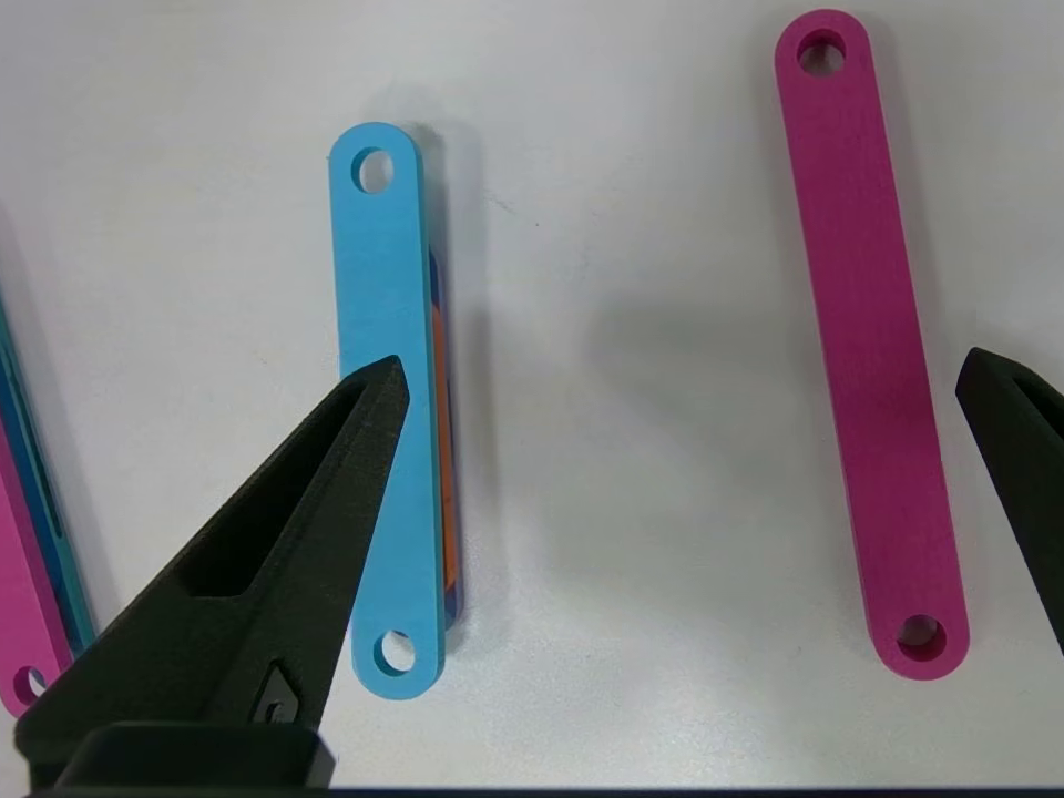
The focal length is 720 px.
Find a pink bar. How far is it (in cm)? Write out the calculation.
Pixel: (900, 517)
Edges: (823, 353), (920, 337)
Size in the image = √((920 − 823)² + (353 − 337)²) = 98 px
Physical size ≈ 1.8 cm
Distance from the camera = focal length × physical size ÷ size in the image = 720 × 1.8 ÷ 98 = 13.2 cm
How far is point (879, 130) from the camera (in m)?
0.135
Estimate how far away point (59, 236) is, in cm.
17.7
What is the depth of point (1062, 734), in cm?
13.8
